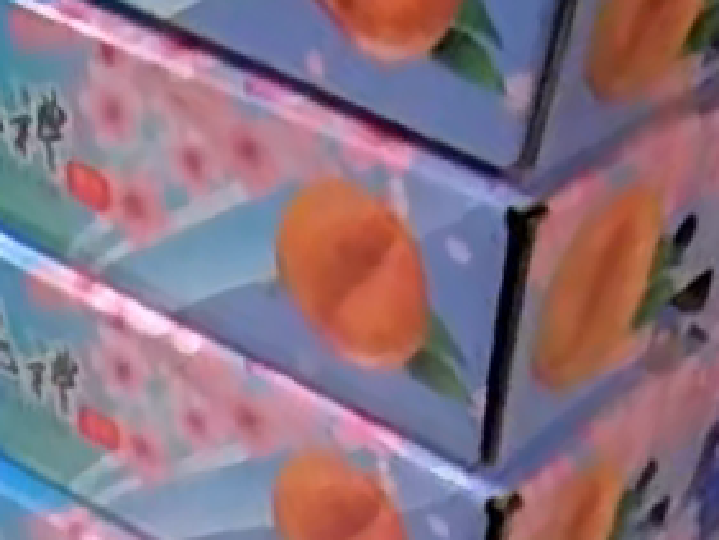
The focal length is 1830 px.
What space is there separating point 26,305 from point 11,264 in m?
0.015

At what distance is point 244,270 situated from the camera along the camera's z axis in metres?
0.563

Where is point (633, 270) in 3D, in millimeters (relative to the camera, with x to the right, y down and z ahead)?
(83, 0, 554)

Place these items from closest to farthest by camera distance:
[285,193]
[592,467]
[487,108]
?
1. [487,108]
2. [285,193]
3. [592,467]

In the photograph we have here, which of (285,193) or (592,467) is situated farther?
(592,467)

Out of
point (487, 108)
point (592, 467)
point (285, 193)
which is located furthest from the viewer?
point (592, 467)

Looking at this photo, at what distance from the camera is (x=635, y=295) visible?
1.849 feet

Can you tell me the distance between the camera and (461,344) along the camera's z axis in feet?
1.679

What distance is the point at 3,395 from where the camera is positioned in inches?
26.07

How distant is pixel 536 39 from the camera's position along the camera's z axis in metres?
0.461

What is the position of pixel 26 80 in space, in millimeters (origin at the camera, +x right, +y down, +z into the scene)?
(-105, -60, 586)

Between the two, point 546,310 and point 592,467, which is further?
point 592,467

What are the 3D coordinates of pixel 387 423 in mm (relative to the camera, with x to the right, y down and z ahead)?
(8, 46, 545)

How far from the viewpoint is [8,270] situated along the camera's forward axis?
63.4 cm

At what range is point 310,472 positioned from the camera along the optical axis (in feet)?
1.900

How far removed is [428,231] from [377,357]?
0.049 metres

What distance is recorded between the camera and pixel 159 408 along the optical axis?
615 millimetres

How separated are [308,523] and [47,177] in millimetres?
140

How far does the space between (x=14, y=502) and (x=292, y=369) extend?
169mm

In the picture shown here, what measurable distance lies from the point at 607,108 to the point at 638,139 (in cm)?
2.9

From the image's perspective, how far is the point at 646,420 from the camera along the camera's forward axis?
2.020 ft

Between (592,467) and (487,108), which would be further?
(592,467)

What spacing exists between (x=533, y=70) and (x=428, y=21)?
0.033 m
